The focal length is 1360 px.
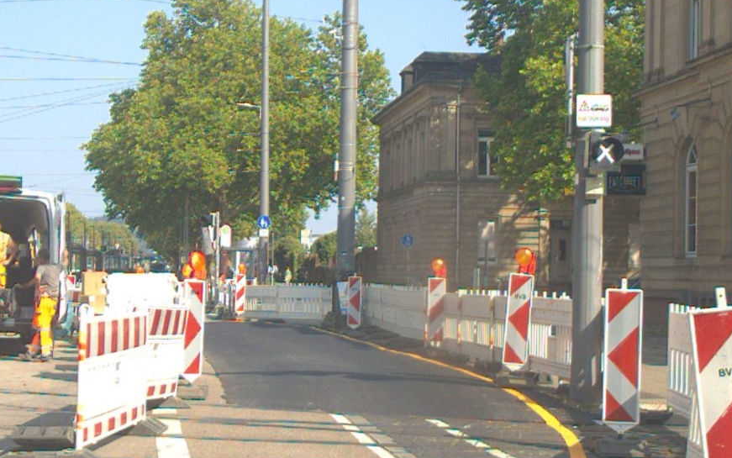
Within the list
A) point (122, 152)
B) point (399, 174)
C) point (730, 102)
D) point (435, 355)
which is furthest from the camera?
point (122, 152)

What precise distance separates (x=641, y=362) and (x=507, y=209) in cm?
5280

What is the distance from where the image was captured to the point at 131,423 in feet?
38.5

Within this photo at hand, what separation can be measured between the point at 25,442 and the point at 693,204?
87.0 feet

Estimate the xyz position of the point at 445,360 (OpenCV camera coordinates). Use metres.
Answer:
(1.13, 1.78, 19.37)

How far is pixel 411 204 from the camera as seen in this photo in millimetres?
67541

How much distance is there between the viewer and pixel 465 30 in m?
61.6

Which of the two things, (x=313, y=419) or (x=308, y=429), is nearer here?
(x=308, y=429)

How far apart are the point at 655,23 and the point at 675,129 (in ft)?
11.1

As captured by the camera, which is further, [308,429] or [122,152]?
[122,152]

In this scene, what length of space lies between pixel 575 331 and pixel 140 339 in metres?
6.23

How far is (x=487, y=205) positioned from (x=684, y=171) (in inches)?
1163

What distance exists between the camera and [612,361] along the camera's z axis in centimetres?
1115

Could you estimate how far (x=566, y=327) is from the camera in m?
16.6

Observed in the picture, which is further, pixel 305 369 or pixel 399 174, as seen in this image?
pixel 399 174

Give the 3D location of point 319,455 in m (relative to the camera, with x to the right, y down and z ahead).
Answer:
(-0.35, 1.65, 10.32)

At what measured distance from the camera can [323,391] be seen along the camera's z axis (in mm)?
15101

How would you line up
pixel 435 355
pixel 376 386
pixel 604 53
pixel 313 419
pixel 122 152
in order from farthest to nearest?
pixel 122 152 > pixel 604 53 > pixel 435 355 > pixel 376 386 > pixel 313 419

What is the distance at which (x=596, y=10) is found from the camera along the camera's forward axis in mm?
60396

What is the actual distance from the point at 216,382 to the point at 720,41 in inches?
693

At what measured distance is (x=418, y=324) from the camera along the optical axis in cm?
2683

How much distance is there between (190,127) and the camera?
7617 centimetres

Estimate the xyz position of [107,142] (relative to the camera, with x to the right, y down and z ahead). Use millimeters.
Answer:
(-15057, -4834, 78649)
